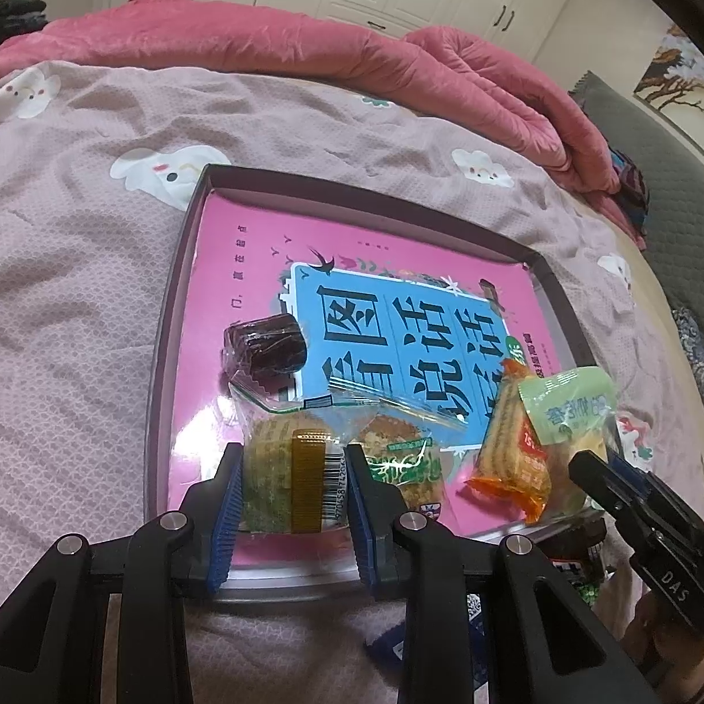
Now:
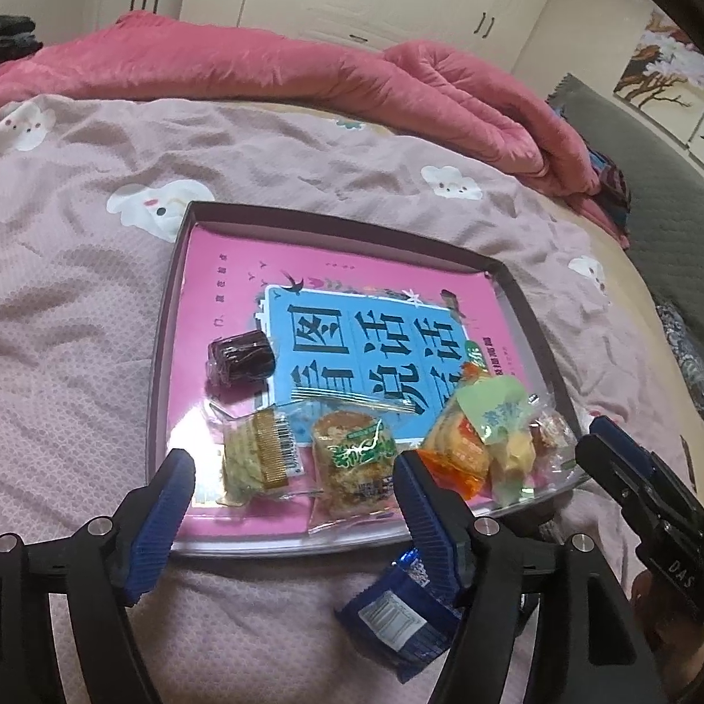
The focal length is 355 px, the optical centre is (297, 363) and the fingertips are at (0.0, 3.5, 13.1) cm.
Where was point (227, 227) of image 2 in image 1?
[248, 195]
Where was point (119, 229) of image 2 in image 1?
[122, 194]
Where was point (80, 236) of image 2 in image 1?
[77, 202]
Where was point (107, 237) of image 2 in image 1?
[108, 202]
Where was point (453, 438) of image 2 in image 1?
[514, 456]
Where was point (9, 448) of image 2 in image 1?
out of view
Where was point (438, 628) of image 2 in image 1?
[478, 661]
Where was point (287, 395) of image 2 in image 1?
[318, 392]
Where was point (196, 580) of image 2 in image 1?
[207, 621]
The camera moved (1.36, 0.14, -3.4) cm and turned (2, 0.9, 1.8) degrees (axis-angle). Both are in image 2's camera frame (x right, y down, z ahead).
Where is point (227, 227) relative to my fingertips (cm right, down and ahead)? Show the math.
In image 1: (248, 195)
Lens distortion: too large to triangulate
Depth ≈ 25.1 cm
Right of the camera ≈ -5.3 cm
Down from the camera ≈ -10.3 cm
Offset = (right, down, depth) − fingertips = (-5.3, -10.3, 25.1) − (0.0, 3.5, 13.1) = (-5.3, -13.8, 12.0) cm
Between the fingers? no
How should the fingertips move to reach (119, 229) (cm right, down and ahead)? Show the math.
In image 1: (122, 194)
Lens distortion: too large to triangulate
Depth ≈ 21.9 cm
Right of the camera ≈ -12.8 cm
Down from the camera ≈ -9.6 cm
Offset = (right, down, depth) − fingertips = (-12.8, -9.6, 21.9) − (0.0, 3.5, 13.1) = (-12.8, -13.1, 8.8) cm
Between the fingers? no
